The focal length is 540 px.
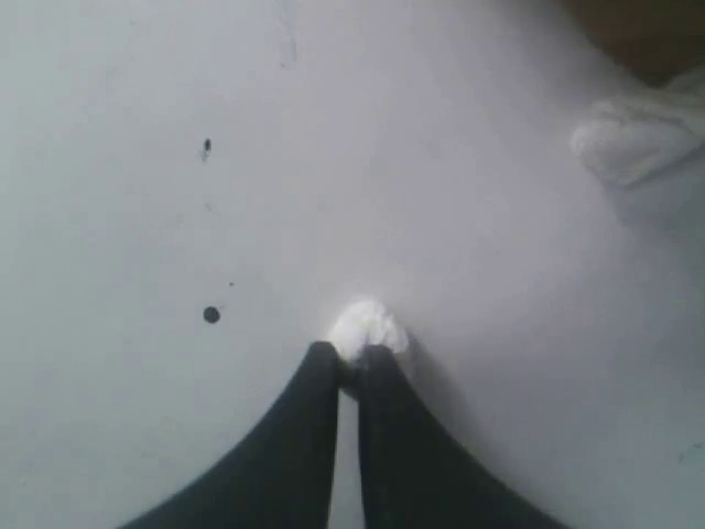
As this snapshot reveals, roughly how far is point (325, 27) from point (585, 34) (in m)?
0.06

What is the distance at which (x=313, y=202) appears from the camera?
12.9cm

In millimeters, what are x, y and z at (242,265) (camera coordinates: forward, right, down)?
(133, -26, 6)

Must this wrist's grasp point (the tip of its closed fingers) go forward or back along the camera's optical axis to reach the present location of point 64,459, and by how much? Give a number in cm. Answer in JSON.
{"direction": "forward", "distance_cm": 2.4}

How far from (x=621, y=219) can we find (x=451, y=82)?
0.165 feet

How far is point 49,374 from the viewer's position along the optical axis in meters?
0.14

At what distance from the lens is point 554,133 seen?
0.404 ft

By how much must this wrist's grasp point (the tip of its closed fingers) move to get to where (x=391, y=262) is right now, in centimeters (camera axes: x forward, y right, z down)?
(1.0, 1.0, -2.7)

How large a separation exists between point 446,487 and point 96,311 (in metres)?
0.10

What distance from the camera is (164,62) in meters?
0.13

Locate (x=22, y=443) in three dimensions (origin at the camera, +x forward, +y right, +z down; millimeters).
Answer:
(144, -86, 53)

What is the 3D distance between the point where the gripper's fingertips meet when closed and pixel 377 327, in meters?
0.02

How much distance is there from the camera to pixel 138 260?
0.13 m

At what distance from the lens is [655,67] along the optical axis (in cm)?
11.5

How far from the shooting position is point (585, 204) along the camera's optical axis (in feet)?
0.41

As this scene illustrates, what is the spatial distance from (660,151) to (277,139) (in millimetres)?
83

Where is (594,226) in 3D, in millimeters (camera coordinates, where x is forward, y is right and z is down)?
(126, 56, -3)

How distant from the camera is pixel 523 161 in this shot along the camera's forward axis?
0.12 metres

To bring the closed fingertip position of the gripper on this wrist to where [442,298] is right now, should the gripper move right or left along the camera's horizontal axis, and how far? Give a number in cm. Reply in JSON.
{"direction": "right", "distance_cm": 2.3}

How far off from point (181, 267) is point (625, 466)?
4.72 inches

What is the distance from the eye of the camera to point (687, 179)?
0.405ft

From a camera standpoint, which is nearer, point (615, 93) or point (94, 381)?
point (615, 93)
